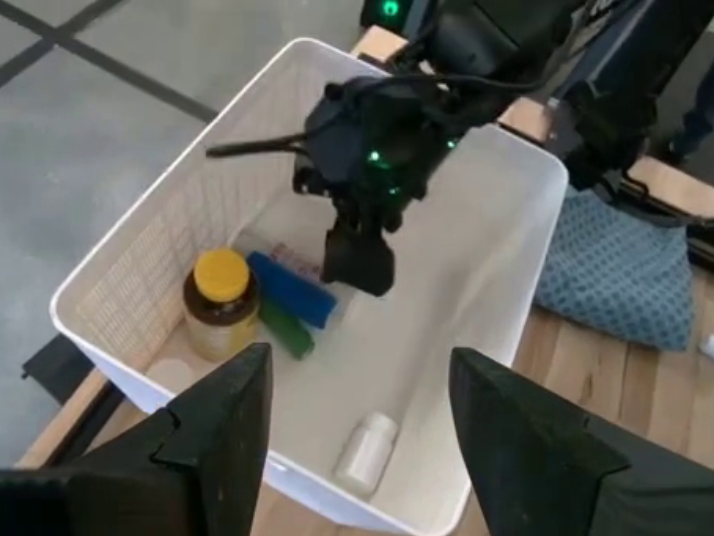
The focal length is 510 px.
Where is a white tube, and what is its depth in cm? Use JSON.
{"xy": [365, 447], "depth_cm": 50.3}
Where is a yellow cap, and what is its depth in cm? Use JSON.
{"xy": [220, 272], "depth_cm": 45.7}
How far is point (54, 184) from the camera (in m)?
1.583
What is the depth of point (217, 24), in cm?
207.4
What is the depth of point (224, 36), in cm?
204.5
